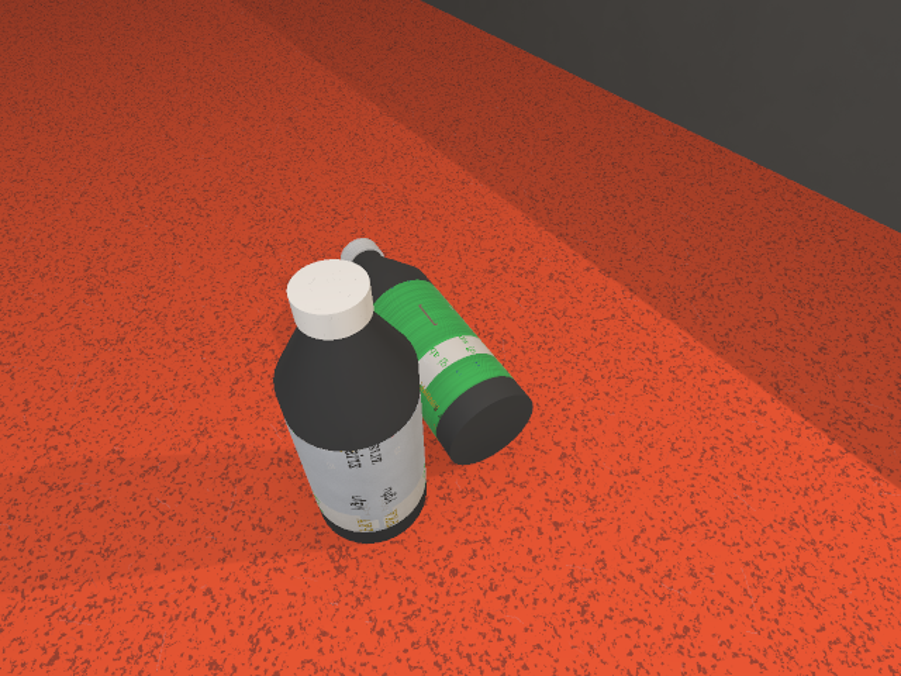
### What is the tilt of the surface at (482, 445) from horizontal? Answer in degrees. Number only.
90

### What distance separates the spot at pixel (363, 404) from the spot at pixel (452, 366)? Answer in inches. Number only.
3.9

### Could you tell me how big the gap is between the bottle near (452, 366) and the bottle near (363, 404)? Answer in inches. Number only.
0.4

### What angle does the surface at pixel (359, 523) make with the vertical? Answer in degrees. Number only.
0

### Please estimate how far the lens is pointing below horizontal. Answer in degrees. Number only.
47

